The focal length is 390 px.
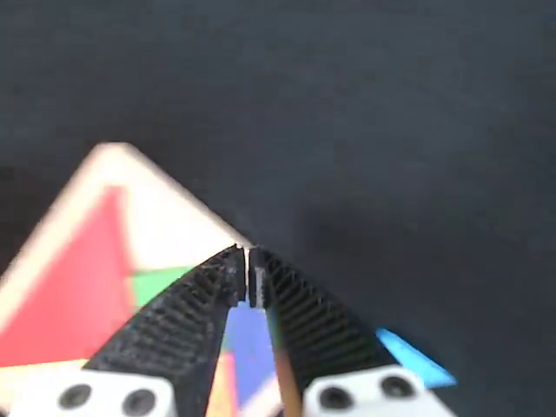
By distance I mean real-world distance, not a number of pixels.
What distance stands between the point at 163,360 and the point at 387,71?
12.2cm

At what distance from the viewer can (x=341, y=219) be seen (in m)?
0.161

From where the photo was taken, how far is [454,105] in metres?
0.150

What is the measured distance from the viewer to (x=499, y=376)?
181mm

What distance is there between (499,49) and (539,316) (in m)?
0.116

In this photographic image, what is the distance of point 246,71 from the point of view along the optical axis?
147mm

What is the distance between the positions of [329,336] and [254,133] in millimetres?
86

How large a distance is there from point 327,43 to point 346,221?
6.9cm

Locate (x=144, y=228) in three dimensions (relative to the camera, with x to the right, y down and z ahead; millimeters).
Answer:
(-51, 10, 159)

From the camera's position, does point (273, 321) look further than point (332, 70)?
No

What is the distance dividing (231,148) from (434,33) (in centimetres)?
8.6

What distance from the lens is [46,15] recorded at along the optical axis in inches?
5.54

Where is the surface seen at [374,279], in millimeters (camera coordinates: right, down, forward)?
(43, 33, 168)

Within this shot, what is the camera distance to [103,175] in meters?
0.151

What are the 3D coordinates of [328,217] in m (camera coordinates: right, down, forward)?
(0.023, 0.006, 0.161)

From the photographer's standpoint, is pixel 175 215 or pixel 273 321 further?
pixel 175 215

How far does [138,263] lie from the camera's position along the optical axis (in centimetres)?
16.3

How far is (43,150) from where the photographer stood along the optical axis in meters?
0.152

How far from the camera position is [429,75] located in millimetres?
147

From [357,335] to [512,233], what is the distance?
10.8 cm
